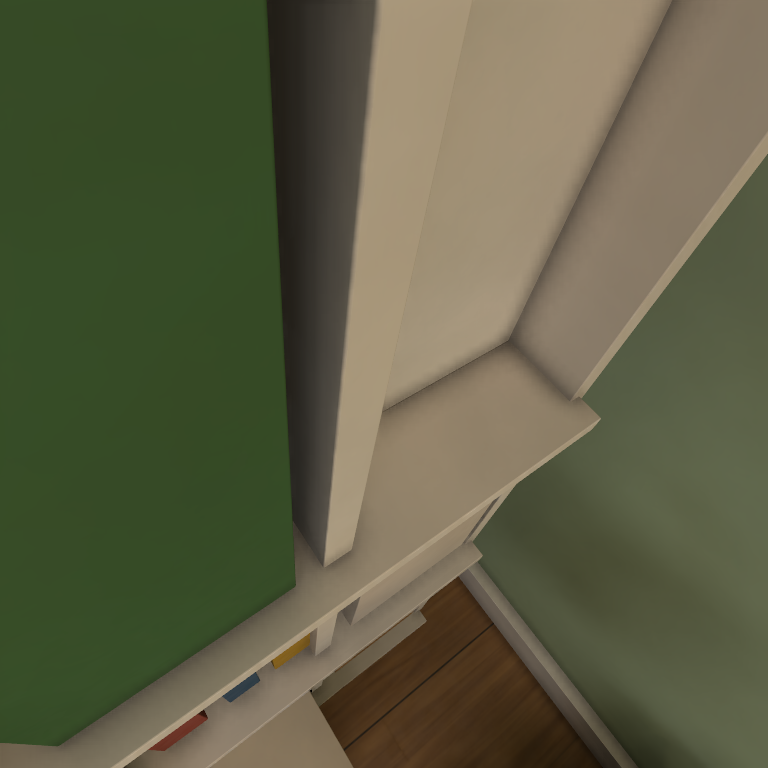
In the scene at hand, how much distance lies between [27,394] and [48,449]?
32 mm

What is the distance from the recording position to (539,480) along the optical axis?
4.355ft

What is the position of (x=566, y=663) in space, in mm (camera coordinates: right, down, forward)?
(534, 818, 1631)

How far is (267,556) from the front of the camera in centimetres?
43.0

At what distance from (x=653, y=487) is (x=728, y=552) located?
0.154m

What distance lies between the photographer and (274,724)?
48.55 inches

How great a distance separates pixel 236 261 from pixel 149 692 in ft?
1.538

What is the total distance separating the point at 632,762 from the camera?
1.560 m

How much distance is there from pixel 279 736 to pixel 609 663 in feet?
2.753

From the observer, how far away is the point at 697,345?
2.727ft

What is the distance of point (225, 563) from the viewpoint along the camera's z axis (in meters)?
0.385

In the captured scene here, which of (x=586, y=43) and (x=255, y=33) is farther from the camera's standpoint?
(x=586, y=43)

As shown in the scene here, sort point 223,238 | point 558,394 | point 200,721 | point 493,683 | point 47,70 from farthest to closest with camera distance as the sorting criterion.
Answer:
point 493,683 > point 200,721 > point 558,394 > point 223,238 > point 47,70

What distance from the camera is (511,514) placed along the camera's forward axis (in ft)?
4.947

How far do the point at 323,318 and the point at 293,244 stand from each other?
0.123ft

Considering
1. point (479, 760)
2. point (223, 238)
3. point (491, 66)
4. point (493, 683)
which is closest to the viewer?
point (223, 238)

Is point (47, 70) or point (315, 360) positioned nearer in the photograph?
point (47, 70)

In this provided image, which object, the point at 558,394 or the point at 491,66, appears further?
the point at 558,394

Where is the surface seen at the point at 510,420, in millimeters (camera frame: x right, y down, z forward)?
(159, 46, 700)

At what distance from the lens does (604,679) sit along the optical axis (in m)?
1.492

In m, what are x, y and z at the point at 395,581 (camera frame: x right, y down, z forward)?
(0.020, 0.342, 0.965)

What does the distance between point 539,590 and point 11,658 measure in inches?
58.63

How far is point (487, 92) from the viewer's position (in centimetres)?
37.9
